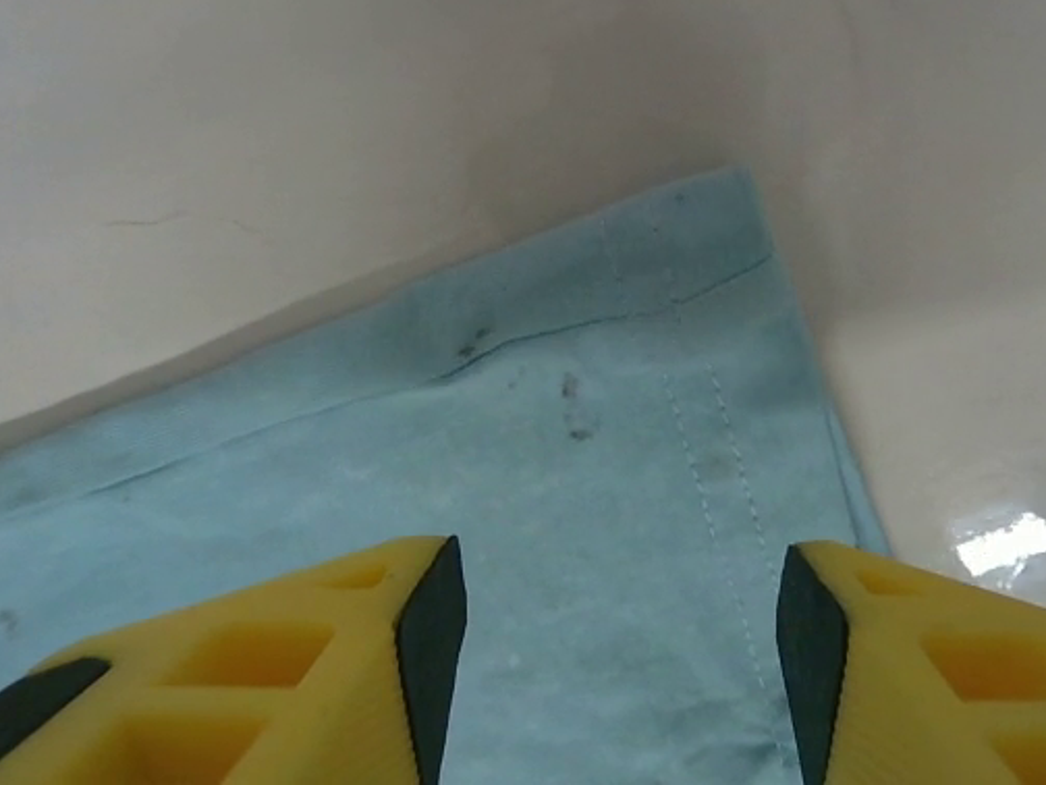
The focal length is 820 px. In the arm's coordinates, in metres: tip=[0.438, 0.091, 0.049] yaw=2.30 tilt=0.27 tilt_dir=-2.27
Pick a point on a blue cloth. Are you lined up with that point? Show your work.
Blue cloth: pixel (594, 401)
Where the gripper would land: (629, 468)
Error right in the image ≈ -0.005 m
Error up in the image ≈ 0.011 m
Image right, in the arm's axes = (cos(yaw), sin(yaw)) = (cos(2.30), sin(2.30)) = (-0.666, 0.746)
Image up, in the arm's axes = (-sin(yaw), cos(yaw)) = (-0.746, -0.666)
Move = error right * image right + error up * image up = -0.005 * (-0.666, 0.746) + 0.011 * (-0.746, -0.666) = (-0.005, -0.011) m
New position = tip + move = (0.438, 0.091) + (-0.005, -0.011) = (0.433, 0.080) m
Length of the move = sqrt((-0.005)^2 + (-0.011)^2) = 0.012 m
Lined up (within 0.02 m)? 0.012 < 0.02, so yes
